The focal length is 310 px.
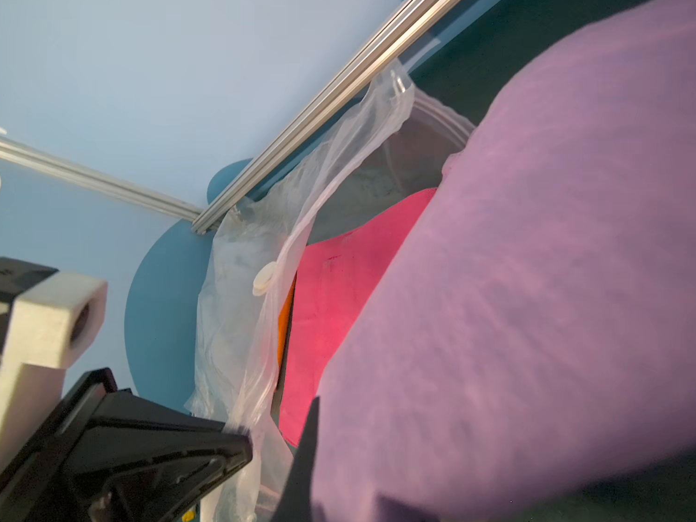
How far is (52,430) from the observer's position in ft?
0.445

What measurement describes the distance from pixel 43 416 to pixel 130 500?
0.057m

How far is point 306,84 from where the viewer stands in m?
0.477

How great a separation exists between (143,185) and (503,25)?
31.22 inches

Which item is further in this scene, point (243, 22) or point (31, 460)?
point (243, 22)

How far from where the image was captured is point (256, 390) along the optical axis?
0.175m

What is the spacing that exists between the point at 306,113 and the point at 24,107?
521 mm

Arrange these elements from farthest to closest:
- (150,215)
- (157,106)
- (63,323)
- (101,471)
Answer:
1. (150,215)
2. (157,106)
3. (101,471)
4. (63,323)

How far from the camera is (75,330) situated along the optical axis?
125 mm

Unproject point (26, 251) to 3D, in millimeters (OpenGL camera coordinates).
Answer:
(-693, 19, -629)

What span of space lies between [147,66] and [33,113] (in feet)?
0.939

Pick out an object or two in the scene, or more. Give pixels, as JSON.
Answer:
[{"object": "round white valve", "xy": [266, 278]}]

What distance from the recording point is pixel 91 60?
0.435 metres

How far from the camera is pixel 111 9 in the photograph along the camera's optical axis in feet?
1.213

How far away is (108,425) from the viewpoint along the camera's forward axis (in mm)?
147

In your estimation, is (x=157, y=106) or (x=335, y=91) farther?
(x=157, y=106)

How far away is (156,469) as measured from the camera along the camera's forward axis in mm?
159

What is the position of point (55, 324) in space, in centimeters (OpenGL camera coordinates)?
(-11.2, -2.3, -11.3)
